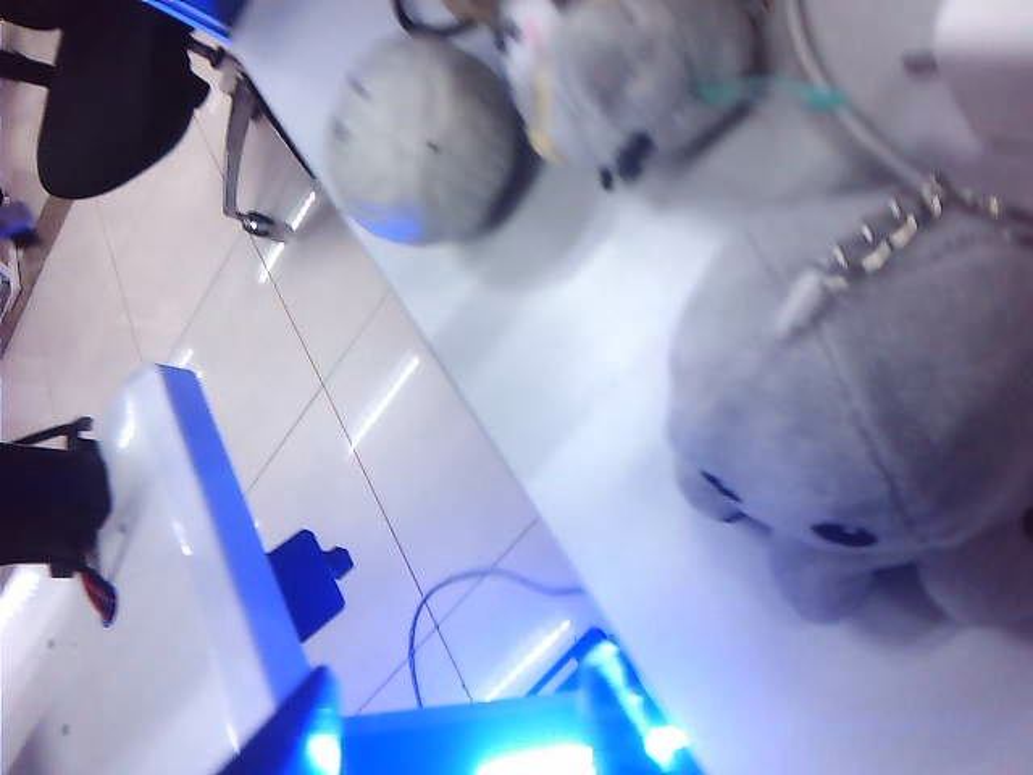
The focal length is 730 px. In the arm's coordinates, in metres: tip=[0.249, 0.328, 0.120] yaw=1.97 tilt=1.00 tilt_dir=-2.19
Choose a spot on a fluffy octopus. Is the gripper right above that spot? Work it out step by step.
Fluffy octopus: pixel (856, 438)
Going straight down, the gripper lands at: (746, 635)
Error right in the picture ≈ 0.042 m
Error up in the picture ≈ 0.032 m
Picture right, in the arm's axes = (cos(yaw), sin(yaw)) = (cos(1.97), sin(1.97)) = (-0.389, 0.921)
Picture up, in the arm's axes = (-sin(yaw), cos(yaw)) = (-0.921, -0.389)
Move = error right · picture right + error up · picture up = 0.042 · (-0.389, 0.921) + 0.032 · (-0.921, -0.389) = (-0.046, 0.026) m
New position = tip + move = (0.249, 0.328) + (-0.046, 0.026) = (0.203, 0.354) m
Length of the move = √((-0.046)² + 0.026²) = 0.053 m
Lined up (within 0.02 m)? 0.053 ≥ 0.02, so no
